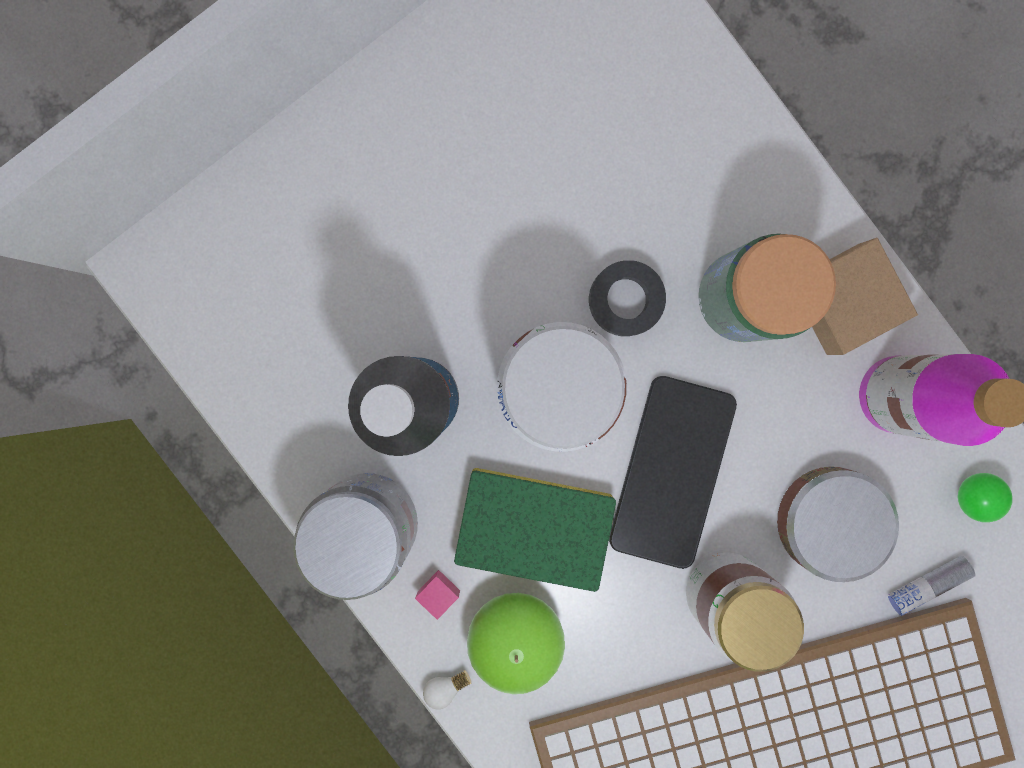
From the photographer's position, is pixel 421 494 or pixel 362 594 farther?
pixel 421 494

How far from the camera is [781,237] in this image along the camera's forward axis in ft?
2.063

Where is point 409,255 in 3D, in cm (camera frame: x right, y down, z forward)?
(-8.0, -10.1, 74.7)

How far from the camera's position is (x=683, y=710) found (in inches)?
29.06

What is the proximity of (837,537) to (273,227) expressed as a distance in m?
0.493

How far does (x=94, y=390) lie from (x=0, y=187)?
37.27 inches

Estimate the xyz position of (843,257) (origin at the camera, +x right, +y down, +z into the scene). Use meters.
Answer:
(0.246, -0.094, 0.709)

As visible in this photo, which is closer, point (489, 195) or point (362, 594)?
point (362, 594)

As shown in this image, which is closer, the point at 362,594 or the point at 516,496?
the point at 362,594

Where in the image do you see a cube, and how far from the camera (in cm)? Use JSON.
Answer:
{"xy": [437, 594], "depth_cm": 72.9}

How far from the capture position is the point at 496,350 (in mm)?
749

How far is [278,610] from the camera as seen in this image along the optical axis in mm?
1470

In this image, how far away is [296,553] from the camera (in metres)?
0.648

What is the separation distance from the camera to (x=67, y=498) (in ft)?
3.703

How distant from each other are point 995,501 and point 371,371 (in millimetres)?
475

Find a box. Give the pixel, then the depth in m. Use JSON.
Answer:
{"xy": [863, 299], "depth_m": 0.709}

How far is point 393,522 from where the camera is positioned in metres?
0.649

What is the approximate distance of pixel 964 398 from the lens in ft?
1.996

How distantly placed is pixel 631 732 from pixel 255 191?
512mm
